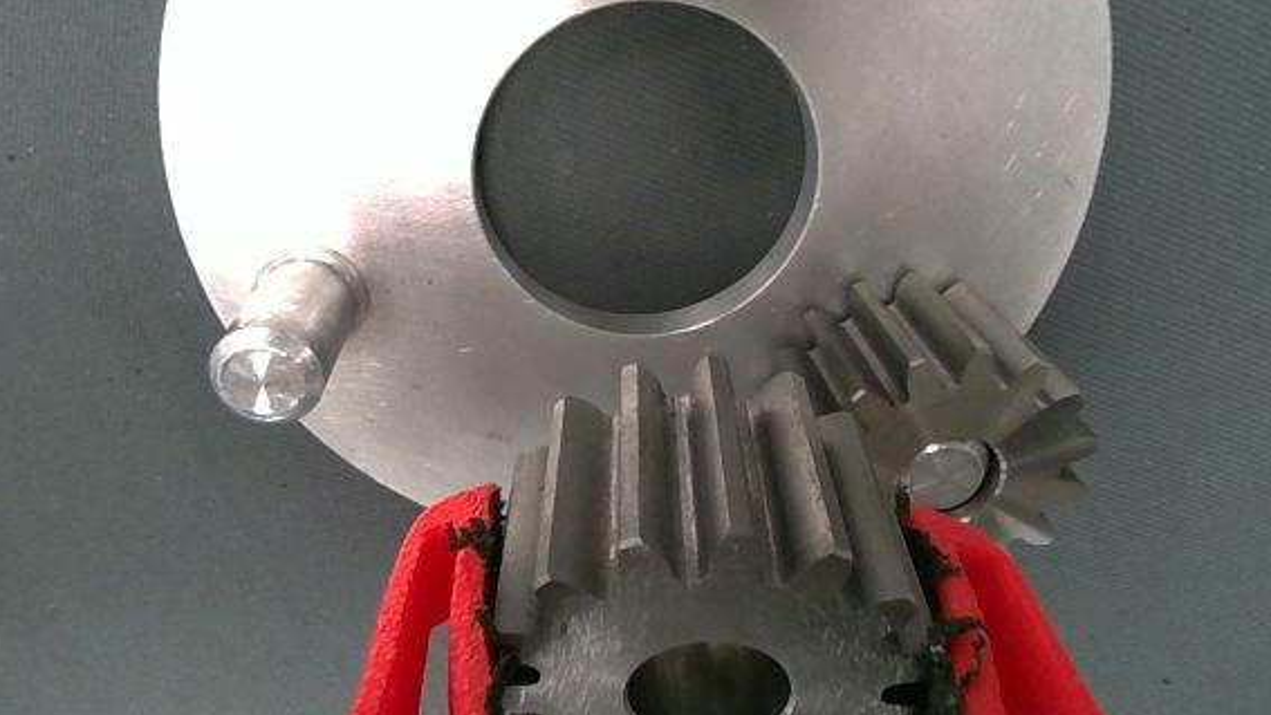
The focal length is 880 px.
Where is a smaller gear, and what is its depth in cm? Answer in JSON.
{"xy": [967, 415], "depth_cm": 11.6}
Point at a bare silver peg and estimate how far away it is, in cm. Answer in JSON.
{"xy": [270, 368], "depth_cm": 10.9}
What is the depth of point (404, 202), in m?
0.129
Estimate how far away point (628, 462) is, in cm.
8.1
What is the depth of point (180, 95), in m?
0.120
